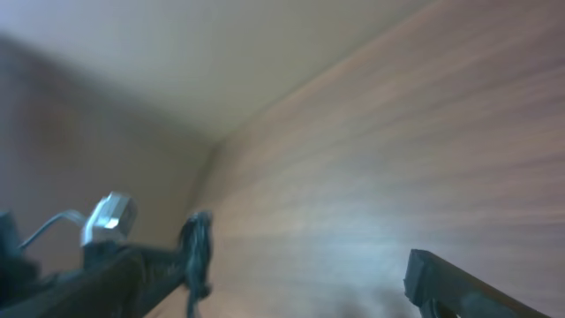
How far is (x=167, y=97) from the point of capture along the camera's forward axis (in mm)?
920

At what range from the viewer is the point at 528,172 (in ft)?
0.795

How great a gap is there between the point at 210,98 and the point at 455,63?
672 mm

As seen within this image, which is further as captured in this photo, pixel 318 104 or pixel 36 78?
pixel 36 78

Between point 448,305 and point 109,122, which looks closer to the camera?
point 448,305

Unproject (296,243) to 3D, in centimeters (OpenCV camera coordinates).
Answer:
(2.6, 13.1, 44.0)

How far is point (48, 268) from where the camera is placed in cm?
74.0

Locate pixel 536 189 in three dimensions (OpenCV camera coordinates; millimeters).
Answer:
(211, 26, 233)

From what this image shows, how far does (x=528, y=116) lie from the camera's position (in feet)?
0.863

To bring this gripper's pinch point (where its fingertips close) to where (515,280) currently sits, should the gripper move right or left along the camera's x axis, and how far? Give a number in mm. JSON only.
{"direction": "right", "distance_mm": 180}

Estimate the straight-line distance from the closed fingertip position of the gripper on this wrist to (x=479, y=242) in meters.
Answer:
0.235

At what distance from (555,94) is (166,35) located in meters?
0.731

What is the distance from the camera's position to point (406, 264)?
0.948 ft

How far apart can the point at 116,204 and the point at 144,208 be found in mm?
640

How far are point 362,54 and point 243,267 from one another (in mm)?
460

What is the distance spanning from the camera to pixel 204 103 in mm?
900

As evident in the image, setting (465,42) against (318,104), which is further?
(318,104)

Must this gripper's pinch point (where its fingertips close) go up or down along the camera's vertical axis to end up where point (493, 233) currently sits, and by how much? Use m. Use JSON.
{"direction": "down", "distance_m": 0.029}

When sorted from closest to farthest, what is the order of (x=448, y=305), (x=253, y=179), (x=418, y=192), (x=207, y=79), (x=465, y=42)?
(x=448, y=305)
(x=418, y=192)
(x=465, y=42)
(x=253, y=179)
(x=207, y=79)

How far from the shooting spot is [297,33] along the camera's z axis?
0.604 meters

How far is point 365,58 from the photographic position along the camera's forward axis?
0.534 metres

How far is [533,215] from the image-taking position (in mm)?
226

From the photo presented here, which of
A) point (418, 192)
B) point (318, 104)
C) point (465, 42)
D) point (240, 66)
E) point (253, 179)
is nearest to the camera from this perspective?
point (418, 192)

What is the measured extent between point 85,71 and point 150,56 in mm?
301

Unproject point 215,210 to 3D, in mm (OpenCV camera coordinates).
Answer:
(-171, 140, 768)

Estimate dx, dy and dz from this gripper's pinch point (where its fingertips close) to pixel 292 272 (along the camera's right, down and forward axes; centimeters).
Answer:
(1.9, 13.2, 32.3)

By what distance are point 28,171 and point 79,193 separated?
0.433 feet
